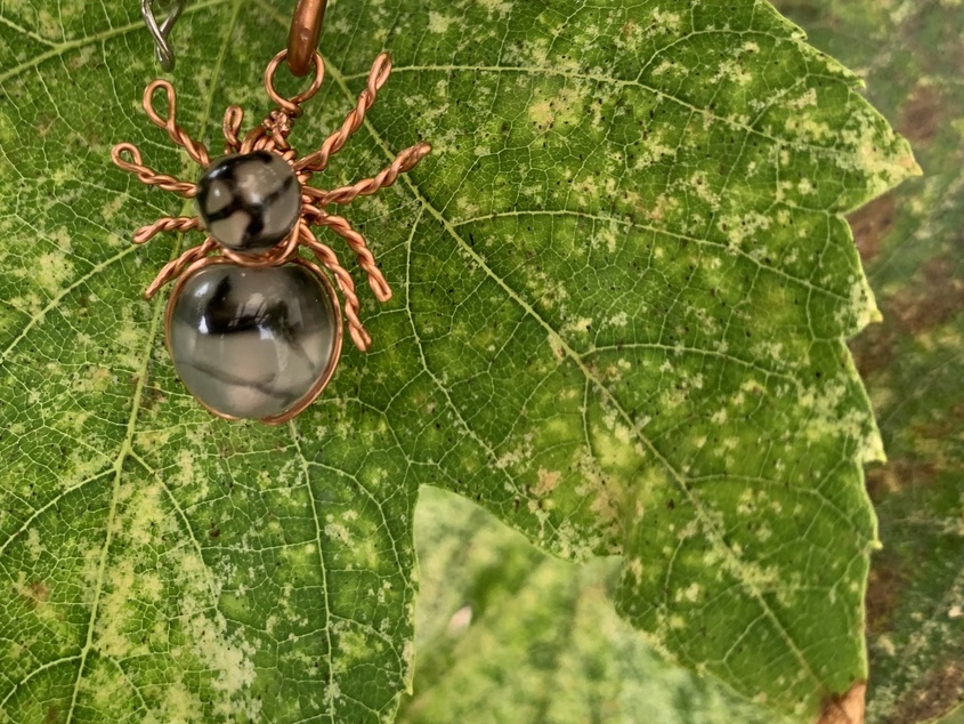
How long is the spider pendant at [258, 257], measured along its longest visible side in inches? Spell it out.
one inch
1.1 inches of clearance, enough for the large round gemstone bead at [253, 338]? Write 1 for yes and 0 for no.
1
